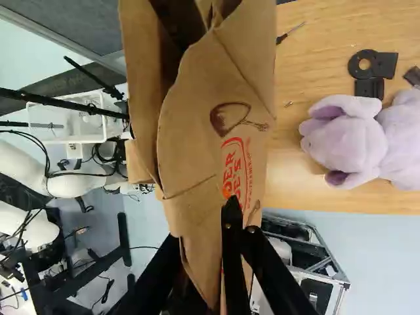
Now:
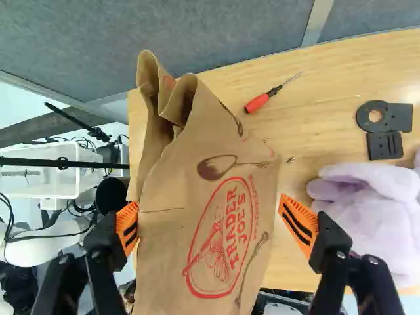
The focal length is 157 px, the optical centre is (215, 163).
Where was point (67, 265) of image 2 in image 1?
on the gripper
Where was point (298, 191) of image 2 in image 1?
[292, 132]
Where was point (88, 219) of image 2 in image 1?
[112, 167]
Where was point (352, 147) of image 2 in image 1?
[341, 92]
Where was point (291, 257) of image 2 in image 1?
[281, 184]
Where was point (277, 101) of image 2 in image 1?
[281, 50]
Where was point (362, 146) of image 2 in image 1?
[350, 91]
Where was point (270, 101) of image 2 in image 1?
[274, 50]
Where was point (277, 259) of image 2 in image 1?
[270, 186]
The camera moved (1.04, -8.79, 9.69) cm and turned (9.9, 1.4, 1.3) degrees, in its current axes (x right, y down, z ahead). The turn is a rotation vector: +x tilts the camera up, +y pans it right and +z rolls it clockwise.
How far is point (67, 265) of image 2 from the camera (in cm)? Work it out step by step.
Match in image 1: it moves with the camera, so can't triangulate
Depth ≈ 9.7 cm
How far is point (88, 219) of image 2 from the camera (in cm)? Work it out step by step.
Match in image 1: (112, 167)
Lens distortion: small
Without the rotation = (112, 167) rotated by (-9.9, -1.4, -1.3) degrees = (105, 197)
Shift in y = 197 - 219 = -22 px
Pixels from centre = 197 - 163 = 34 px
Depth = (focal length · move down - pixels from centre · move ahead) / shift = (157 · (-8.79) - 34 · 9.69) / (-22) = (-1380.03 - 329.46) / (-22) = -1709.49 / (-22) = 77.7 cm
